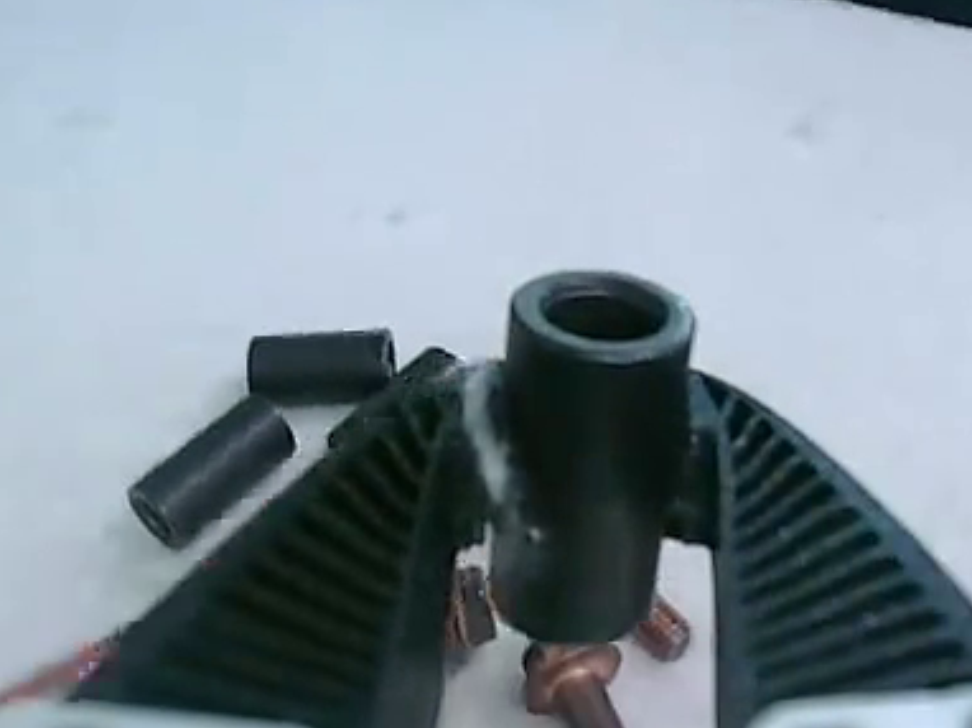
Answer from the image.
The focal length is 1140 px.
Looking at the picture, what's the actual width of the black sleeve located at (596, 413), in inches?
about 0.8 in
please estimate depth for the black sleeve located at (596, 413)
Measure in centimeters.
about 11.6 cm
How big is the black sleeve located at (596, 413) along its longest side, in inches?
about 1.7 in
